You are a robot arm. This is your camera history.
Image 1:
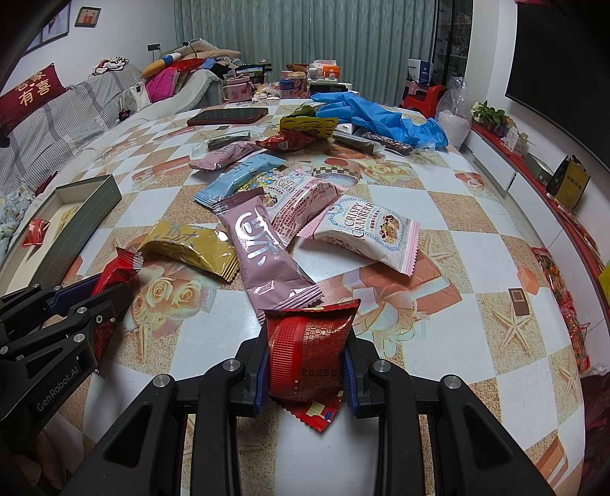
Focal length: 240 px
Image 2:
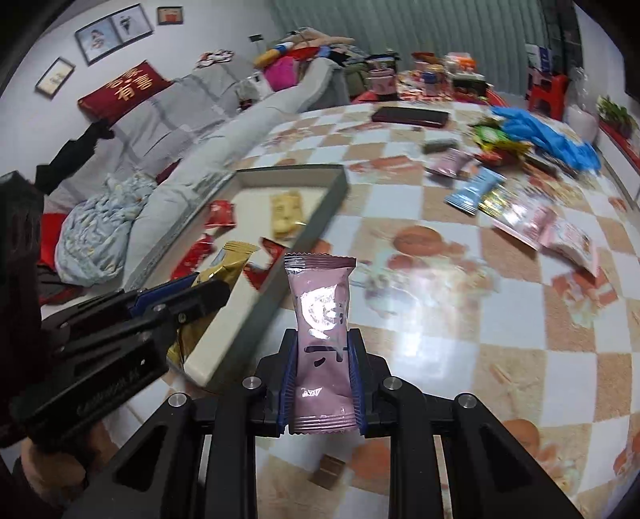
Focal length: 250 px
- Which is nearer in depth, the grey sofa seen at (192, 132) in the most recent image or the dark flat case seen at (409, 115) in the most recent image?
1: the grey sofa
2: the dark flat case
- 2: the dark flat case
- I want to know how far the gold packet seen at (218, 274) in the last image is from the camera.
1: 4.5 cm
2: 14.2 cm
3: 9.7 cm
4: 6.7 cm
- 2: 14.2 cm
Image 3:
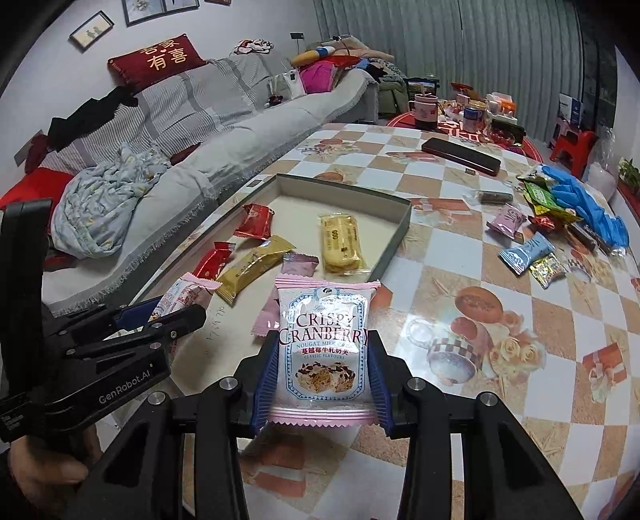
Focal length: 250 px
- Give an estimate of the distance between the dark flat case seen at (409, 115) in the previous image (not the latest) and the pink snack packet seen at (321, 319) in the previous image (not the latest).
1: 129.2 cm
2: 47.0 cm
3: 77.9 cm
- 2: 47.0 cm
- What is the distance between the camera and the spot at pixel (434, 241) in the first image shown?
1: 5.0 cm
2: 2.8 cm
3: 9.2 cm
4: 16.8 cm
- 4: 16.8 cm
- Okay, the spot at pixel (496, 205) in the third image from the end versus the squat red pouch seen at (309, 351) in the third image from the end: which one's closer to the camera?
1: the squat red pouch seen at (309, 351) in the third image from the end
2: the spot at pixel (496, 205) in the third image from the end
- 1: the squat red pouch seen at (309, 351) in the third image from the end
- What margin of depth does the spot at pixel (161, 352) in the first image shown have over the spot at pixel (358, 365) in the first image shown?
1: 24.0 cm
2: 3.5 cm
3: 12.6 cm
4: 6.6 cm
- 2: 3.5 cm
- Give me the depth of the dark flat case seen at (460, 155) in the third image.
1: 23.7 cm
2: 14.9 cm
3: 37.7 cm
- 3: 37.7 cm
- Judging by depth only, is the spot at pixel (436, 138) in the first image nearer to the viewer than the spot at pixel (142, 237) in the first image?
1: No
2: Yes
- 1: No
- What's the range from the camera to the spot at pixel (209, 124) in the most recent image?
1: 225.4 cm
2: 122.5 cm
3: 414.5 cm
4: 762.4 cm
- 2: 122.5 cm
